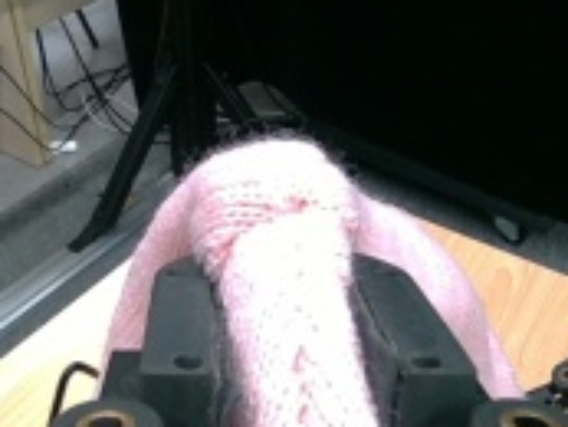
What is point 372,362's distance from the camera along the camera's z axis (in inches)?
3.34

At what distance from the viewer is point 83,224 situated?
1.527 metres

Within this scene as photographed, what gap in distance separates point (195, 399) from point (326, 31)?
1.490m

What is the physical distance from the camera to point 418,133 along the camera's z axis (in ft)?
4.947

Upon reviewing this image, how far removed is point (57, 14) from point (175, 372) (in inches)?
65.89

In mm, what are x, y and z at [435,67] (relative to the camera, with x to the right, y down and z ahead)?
(277, -271, 1403)

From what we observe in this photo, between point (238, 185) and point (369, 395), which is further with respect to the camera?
point (238, 185)

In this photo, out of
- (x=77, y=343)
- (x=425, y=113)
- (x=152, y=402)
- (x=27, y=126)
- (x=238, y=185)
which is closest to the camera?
(x=152, y=402)

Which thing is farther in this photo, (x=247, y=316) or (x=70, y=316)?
(x=70, y=316)

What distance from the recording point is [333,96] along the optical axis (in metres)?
1.592

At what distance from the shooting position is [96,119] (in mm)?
1853

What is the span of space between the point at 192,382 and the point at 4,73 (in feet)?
5.347

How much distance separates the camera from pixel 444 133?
1.467 metres

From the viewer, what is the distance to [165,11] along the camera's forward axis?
4.625ft

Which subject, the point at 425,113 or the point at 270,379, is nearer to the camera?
the point at 270,379

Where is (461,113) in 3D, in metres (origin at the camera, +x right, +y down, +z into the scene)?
(0.332, -0.188, 1.422)

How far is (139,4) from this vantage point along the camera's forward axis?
4.774ft

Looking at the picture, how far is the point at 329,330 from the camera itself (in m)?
0.087

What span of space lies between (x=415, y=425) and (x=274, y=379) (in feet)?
0.054

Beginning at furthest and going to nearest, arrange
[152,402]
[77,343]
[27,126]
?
[27,126], [77,343], [152,402]

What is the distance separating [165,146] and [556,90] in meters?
0.910

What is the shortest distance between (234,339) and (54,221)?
152.3 centimetres

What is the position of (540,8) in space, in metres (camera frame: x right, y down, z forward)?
(0.407, -0.328, 1.230)
